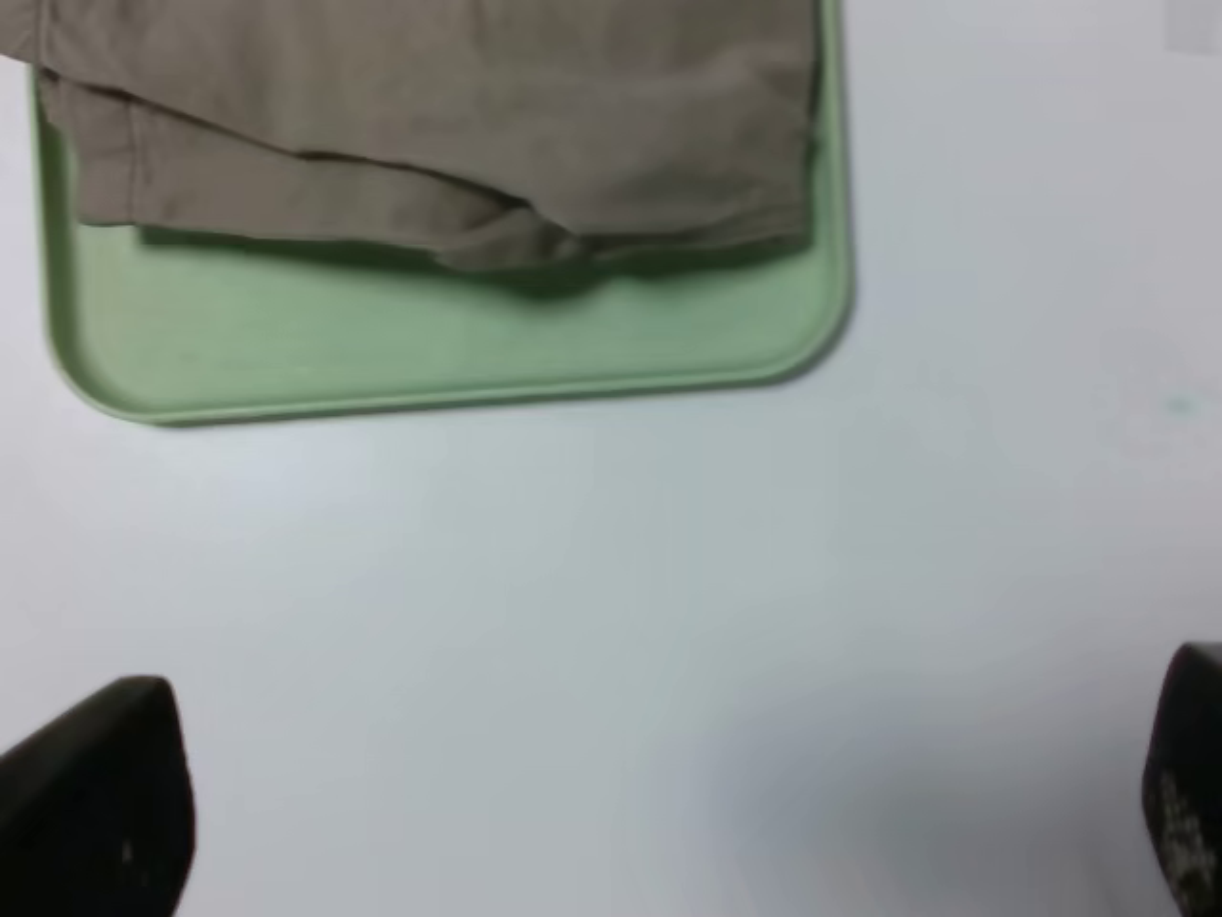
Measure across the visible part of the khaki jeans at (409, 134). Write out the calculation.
Real span ≈ 24.4 cm
Edge pixels: (65, 134), (808, 134)
Apparent span = 808 − 65 = 743 px
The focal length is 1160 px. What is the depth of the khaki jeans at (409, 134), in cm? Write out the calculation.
Distance from the camera = focal length × real span / apparent span = 1160 × 24.4 / 743 = 38.1 cm
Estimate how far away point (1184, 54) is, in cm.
38.2
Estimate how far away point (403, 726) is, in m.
0.39
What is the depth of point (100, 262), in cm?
39.2
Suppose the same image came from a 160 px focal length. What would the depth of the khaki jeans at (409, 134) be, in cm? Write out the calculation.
Distance from the camera = focal length × real span / apparent span = 160 × 24.4 / 743 = 5.3 cm
